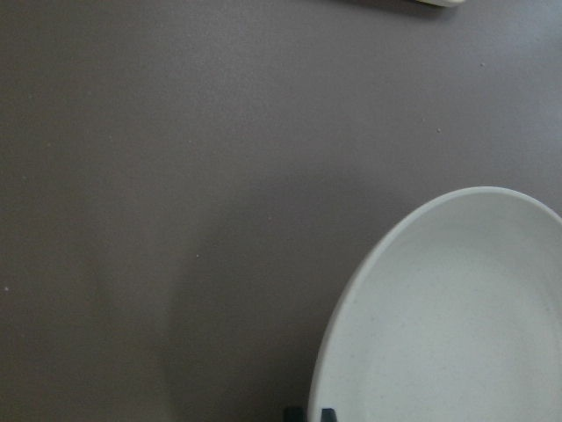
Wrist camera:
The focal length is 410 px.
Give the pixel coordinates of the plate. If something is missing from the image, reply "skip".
<466, 316>

